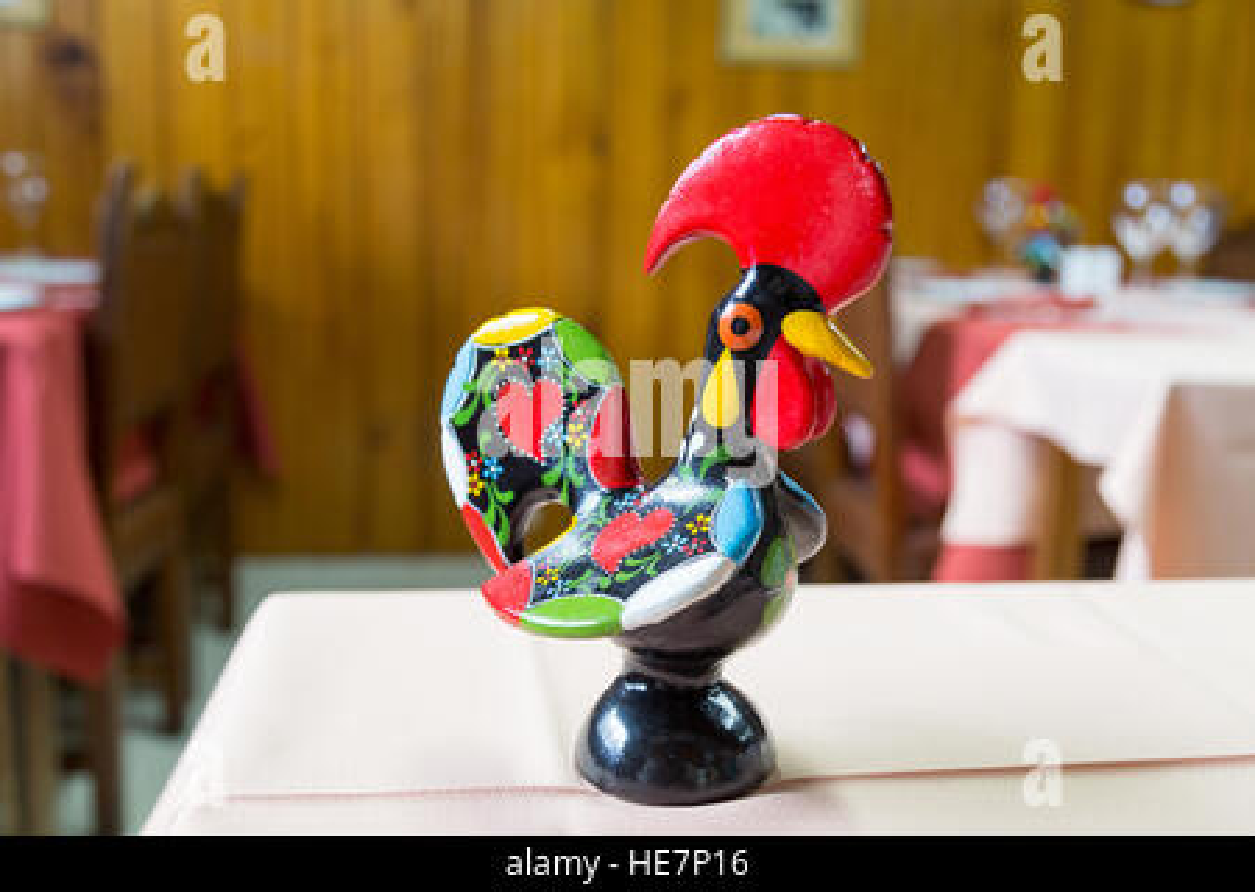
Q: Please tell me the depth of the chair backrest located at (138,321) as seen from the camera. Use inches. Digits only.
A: 113.5
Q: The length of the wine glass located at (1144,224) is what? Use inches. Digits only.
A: 7.0
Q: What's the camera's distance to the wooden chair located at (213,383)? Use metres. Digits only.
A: 3.649
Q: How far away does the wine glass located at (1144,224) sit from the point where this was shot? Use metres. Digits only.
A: 3.490
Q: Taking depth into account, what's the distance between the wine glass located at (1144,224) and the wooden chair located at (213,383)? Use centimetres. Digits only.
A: 166.2
